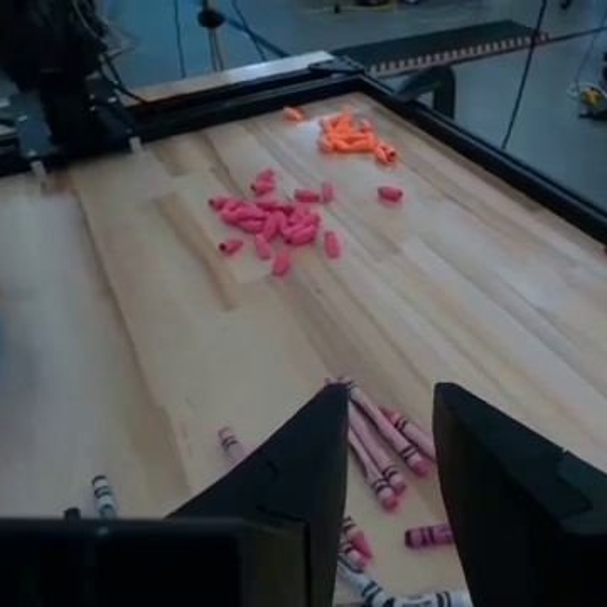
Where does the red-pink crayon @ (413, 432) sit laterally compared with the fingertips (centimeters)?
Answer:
3.2 centimeters right
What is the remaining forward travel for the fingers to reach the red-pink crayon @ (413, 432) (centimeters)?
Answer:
18.5 centimeters
